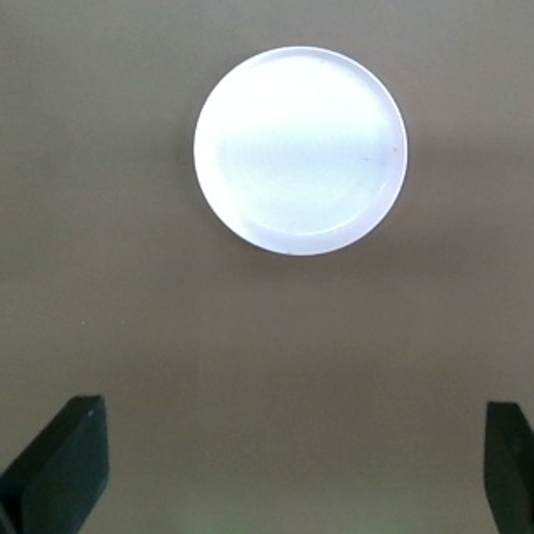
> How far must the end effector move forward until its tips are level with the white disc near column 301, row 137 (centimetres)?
42.0
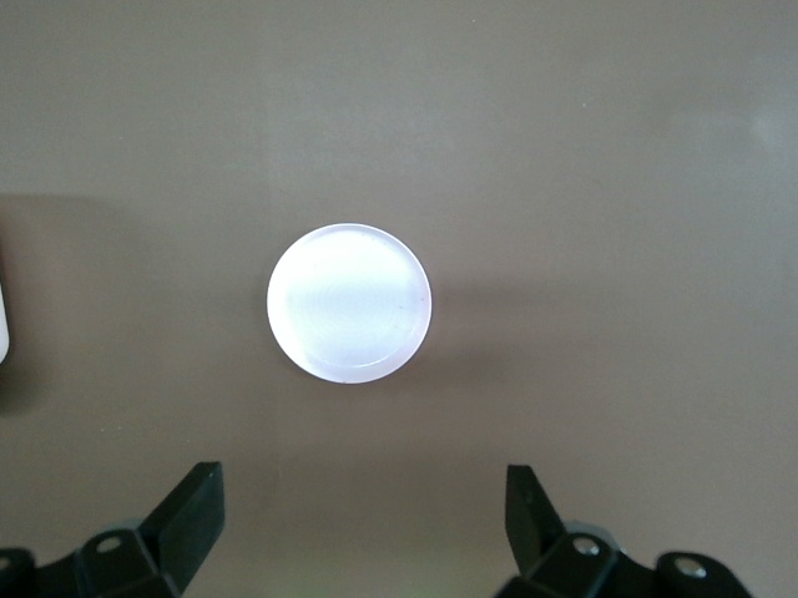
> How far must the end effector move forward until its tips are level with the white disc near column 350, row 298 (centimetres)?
40.1
